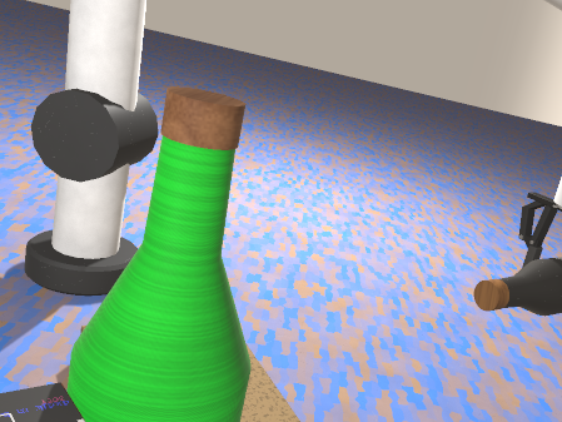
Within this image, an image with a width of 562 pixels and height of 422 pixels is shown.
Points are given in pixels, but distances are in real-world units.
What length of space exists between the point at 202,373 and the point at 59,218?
523 mm

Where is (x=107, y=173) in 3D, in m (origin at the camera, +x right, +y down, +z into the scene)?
(-0.180, -0.038, 0.700)

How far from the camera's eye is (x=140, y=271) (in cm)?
26.2

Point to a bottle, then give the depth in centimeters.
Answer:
(552,287), 62.3 centimeters

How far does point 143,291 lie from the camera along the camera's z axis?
10.18 inches

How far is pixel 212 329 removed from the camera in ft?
0.862

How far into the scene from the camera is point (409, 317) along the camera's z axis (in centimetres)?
83.6

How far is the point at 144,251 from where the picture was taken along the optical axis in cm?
26.4

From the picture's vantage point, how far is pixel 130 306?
25.9 cm

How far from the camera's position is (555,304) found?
0.628 meters

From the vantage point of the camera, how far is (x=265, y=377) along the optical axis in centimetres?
57.0

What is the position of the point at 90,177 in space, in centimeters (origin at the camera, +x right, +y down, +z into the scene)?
(-19.4, -3.4, 69.2)
